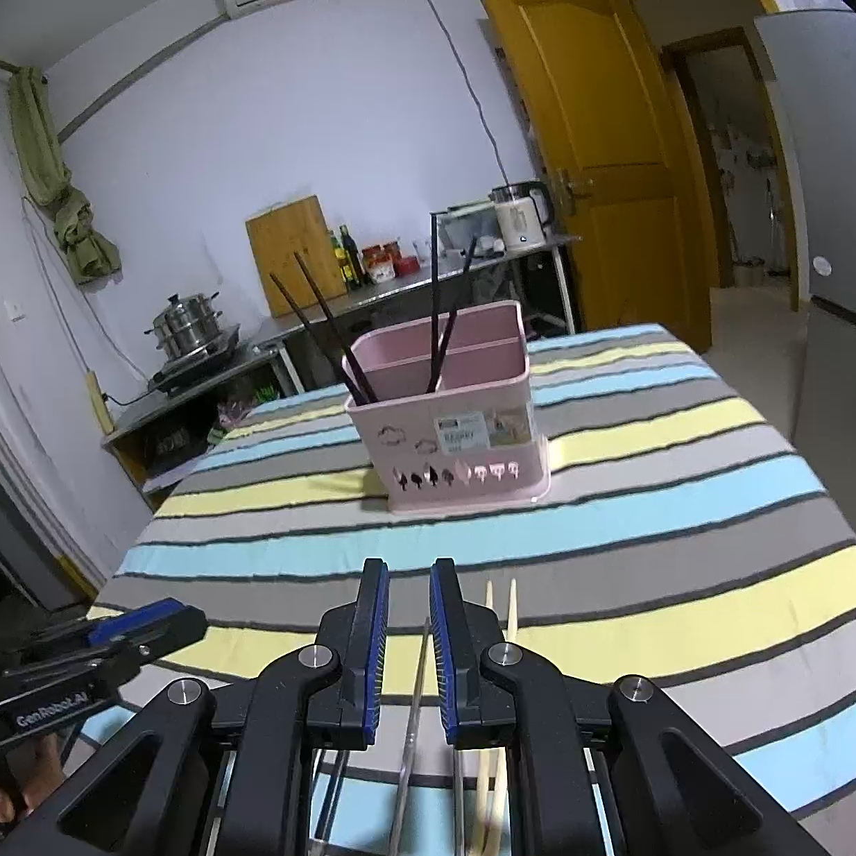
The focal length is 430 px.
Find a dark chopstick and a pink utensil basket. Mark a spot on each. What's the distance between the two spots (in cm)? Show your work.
Dark chopstick: pixel (359, 374), depth ≈ 35.3 cm
Pink utensil basket: pixel (463, 446), depth ≈ 32.6 cm
Difference across the image ≈ 10.4 cm
Depth difference = 35.3 − 32.6 = 2.7 cm
Total distance = √(difference across the image² + depth difference²) = √(10.4² + 2.7²) = 10.7 cm
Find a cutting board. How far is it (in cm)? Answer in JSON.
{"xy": [294, 227], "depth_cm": 144.4}
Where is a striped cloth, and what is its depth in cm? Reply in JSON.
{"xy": [683, 552], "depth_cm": 23.6}
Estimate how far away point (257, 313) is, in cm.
161.9
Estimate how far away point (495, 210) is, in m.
1.263
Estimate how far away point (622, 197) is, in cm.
130.0
